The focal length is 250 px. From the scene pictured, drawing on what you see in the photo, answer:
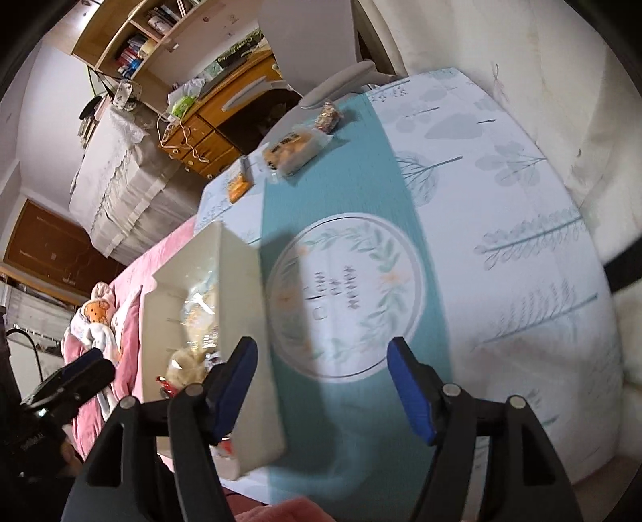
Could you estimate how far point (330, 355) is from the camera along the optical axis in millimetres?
259

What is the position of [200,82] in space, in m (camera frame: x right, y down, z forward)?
(-0.746, -1.191, 1.008)

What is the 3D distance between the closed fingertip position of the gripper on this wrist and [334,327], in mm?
139

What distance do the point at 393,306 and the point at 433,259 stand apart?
0.210 feet

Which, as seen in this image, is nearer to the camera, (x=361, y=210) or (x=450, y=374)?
(x=450, y=374)

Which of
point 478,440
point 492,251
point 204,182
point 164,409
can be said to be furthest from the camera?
point 204,182

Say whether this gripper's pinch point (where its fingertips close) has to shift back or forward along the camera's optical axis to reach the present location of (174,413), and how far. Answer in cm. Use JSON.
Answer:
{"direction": "back", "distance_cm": 7.1}

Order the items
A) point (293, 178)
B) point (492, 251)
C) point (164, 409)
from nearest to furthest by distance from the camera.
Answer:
point (164, 409) < point (492, 251) < point (293, 178)

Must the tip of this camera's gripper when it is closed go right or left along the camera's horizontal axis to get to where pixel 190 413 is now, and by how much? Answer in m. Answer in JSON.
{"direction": "left", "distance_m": 0.043}

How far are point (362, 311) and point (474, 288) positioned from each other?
119 millimetres

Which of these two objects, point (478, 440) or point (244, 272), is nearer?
point (478, 440)

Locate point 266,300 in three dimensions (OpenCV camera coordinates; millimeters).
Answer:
(-77, 32, 328)

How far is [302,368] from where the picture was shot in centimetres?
27.0

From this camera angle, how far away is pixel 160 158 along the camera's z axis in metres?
1.126

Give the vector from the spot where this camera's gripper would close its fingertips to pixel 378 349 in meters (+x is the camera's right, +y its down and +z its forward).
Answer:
(0.055, 0.036, 0.106)

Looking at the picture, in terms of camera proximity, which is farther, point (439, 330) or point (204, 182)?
point (204, 182)

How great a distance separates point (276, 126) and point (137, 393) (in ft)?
4.071

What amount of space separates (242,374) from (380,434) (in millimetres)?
183

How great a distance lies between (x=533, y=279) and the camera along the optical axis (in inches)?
6.85

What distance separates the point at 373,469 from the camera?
191 mm

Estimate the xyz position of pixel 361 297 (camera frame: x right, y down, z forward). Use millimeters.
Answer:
(41, 22, 262)

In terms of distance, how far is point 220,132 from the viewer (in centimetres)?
105.7

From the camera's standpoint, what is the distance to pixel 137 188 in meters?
1.164

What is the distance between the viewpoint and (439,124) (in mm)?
276

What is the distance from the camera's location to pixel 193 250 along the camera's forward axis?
0.343m

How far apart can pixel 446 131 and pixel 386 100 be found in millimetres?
145

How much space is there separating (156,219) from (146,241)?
0.315 m
